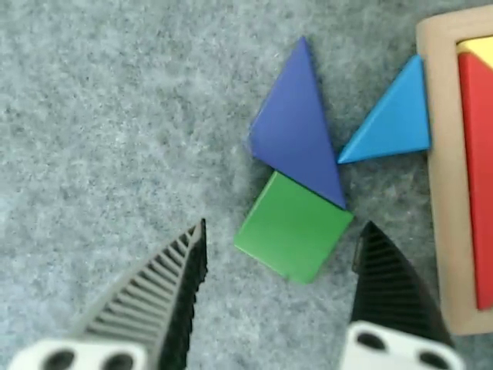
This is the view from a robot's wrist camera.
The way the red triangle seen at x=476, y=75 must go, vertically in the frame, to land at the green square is down.
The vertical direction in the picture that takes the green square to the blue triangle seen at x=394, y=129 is up.
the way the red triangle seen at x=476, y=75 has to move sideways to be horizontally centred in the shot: left.
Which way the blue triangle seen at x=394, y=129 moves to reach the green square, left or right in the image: left.
